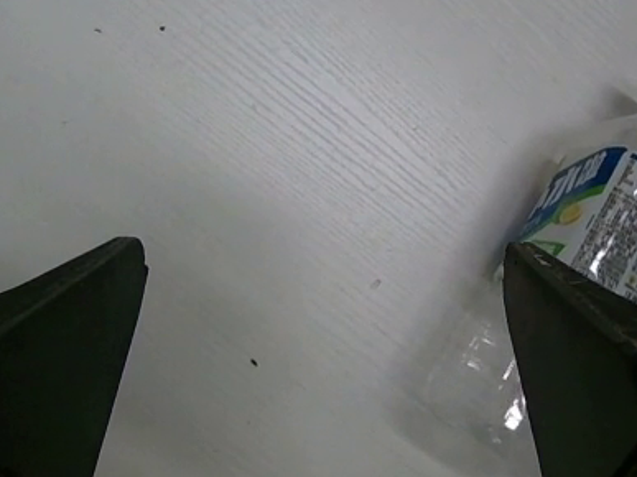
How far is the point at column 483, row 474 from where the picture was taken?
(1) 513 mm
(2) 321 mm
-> 2
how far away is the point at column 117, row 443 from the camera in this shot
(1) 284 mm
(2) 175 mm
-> 1
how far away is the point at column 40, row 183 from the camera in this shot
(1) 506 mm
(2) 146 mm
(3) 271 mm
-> 3
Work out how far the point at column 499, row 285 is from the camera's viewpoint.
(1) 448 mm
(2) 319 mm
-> 2
